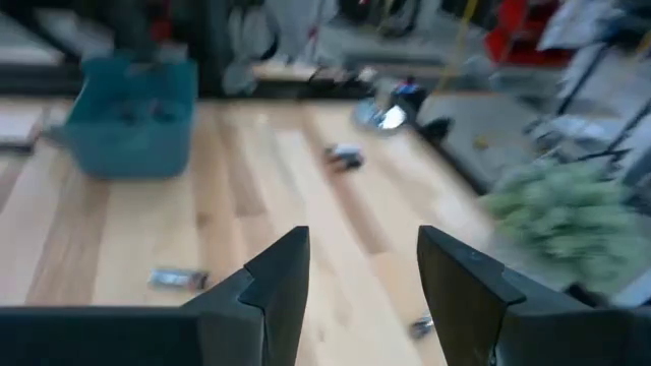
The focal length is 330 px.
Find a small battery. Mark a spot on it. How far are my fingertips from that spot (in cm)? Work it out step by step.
Where the fingertips would meet: pixel (363, 240), depth: about 10.9 cm
Small battery: pixel (168, 278), depth: about 29.7 cm
Forward = object depth - fingertip depth = 29.7 - 10.9 = 18.8 cm
Right of the fingertips: about -15.9 cm
Down from the fingertips: about 6.7 cm
Total distance = sqrt(forward^2 + right^2 + down^2) = sqrt(18.8^2 + (-15.9)^2 + 6.7^2) = 25.5 cm
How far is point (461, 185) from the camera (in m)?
0.53
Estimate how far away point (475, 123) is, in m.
2.96
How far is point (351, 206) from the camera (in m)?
0.44
